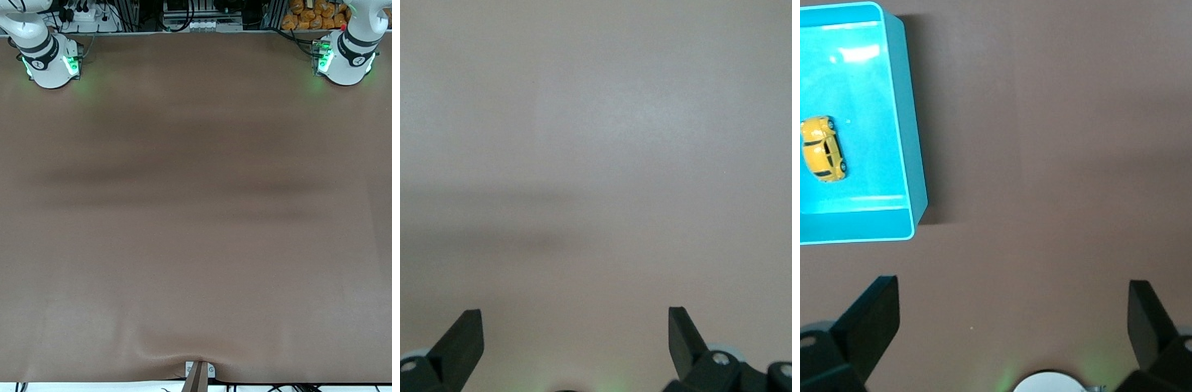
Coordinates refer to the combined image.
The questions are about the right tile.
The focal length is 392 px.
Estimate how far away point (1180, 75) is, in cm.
59.1
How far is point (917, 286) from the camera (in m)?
0.68
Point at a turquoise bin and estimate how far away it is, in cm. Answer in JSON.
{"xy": [910, 130], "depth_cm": 57.4}
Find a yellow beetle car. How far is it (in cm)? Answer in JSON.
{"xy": [821, 148], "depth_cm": 59.7}
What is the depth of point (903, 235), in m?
0.57
